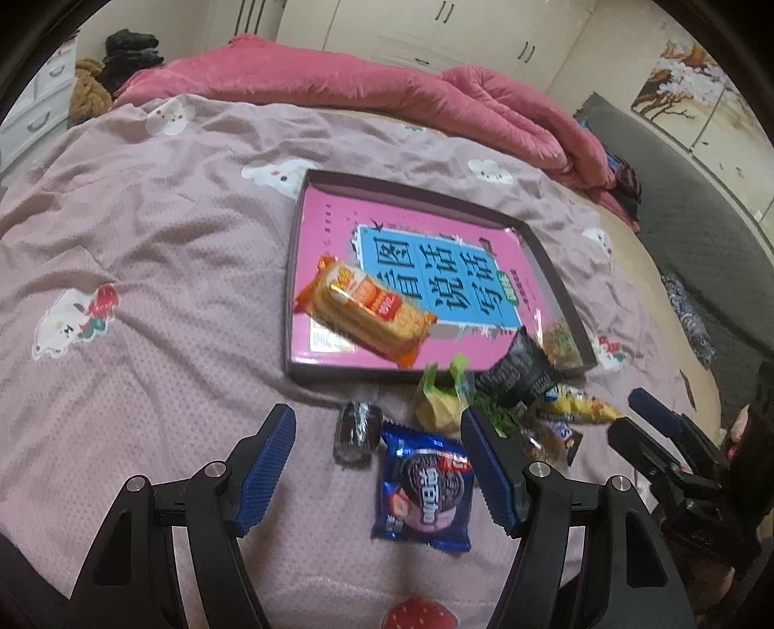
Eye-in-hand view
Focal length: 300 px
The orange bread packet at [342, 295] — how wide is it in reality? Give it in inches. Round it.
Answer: 2 inches or so.
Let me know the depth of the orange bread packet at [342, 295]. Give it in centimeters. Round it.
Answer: That's 20 centimeters.
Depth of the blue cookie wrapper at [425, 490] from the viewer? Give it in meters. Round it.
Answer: 0.15 meters.
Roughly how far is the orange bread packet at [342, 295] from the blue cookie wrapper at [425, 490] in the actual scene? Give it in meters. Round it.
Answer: It's about 0.14 meters.
